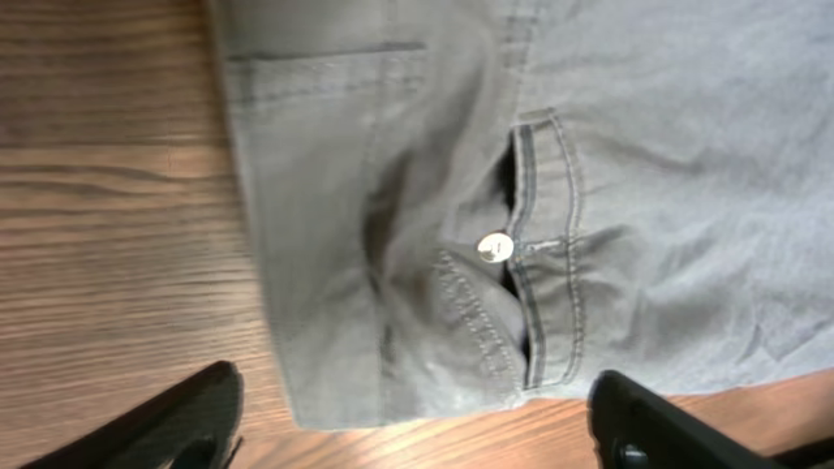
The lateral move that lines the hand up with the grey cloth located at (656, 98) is 99 millimeters right.
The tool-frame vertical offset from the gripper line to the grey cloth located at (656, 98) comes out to 47 millimeters up.
